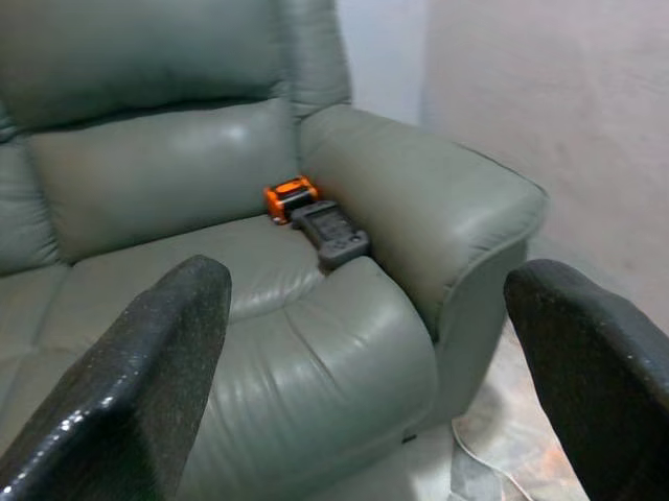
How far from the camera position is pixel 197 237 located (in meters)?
0.917

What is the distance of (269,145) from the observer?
0.968 metres

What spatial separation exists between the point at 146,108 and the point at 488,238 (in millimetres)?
767

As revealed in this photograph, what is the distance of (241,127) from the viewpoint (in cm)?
95.3

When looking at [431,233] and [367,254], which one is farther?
[367,254]

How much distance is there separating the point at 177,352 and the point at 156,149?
940mm

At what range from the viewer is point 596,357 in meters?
0.068

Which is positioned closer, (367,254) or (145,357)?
(145,357)

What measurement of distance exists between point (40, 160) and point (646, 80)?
3.933 feet

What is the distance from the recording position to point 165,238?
36.68 inches

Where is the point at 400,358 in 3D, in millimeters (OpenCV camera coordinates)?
(93, 161, 607)

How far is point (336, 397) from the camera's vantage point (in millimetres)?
576

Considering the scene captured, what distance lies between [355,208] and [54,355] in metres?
0.562

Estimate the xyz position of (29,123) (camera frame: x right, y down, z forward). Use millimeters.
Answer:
(-636, -255, 871)

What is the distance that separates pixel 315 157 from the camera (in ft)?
3.138

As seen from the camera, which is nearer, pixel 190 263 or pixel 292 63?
pixel 190 263

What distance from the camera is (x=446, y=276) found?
604 mm
